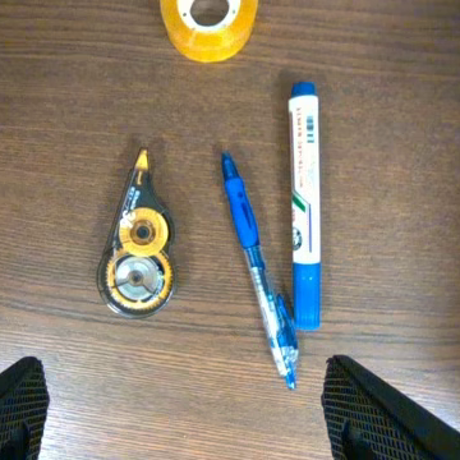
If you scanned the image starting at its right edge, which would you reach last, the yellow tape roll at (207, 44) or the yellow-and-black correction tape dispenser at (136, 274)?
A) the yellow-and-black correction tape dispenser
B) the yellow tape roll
A
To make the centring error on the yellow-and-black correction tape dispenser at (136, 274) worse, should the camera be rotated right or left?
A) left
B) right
B
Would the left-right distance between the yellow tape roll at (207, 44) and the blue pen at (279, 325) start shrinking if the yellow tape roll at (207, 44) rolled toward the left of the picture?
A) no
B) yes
A
